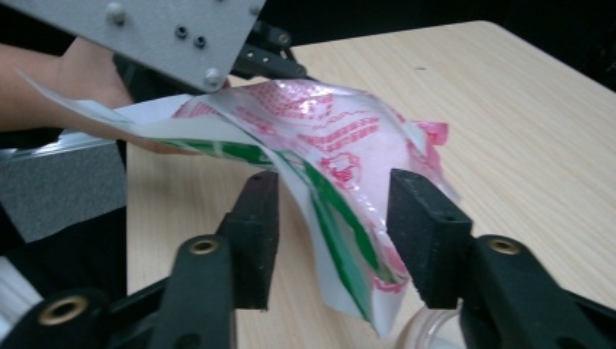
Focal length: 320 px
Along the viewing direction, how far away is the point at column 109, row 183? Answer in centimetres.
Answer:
117.0 centimetres
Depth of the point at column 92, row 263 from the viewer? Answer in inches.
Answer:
12.1 inches
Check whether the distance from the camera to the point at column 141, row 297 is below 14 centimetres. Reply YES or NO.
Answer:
YES
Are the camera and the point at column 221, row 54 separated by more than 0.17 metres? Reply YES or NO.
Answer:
NO
